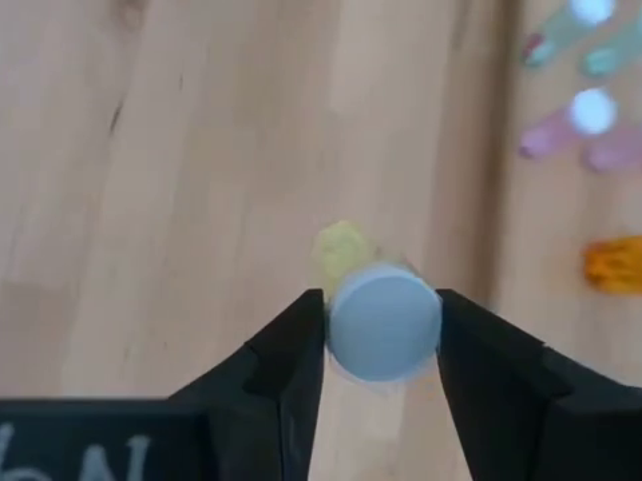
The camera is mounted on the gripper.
nearer of the held bottle at 379,321 and the surface at 504,243: the held bottle at 379,321
camera range to the surface at 553,329: 0.29 m
est. distance the held bottle at 379,321 to the surface at 504,243: 0.24 m
the surface at 432,159 depth value: 0.34 m
